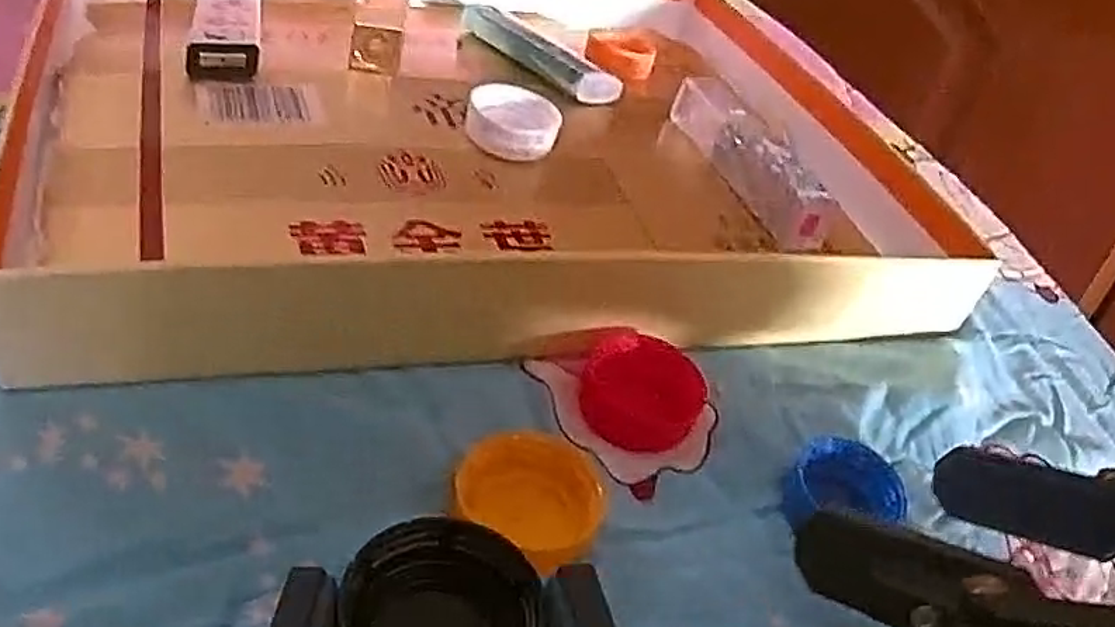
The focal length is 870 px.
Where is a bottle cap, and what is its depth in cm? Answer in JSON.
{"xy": [646, 391], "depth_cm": 20.5}
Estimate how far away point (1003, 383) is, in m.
0.26
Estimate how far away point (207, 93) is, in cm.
26.5
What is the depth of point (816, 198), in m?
0.27
